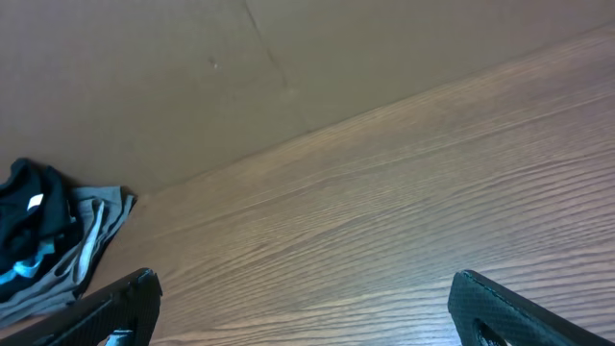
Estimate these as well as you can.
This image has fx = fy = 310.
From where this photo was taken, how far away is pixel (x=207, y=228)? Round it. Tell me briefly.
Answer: About 60 cm from the camera.
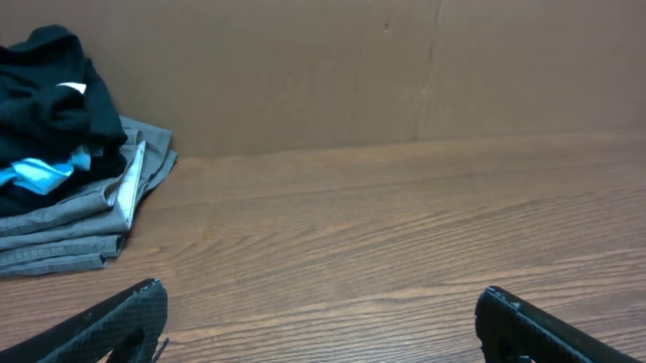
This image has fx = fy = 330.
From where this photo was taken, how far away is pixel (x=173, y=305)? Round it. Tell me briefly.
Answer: About 31 cm from the camera.
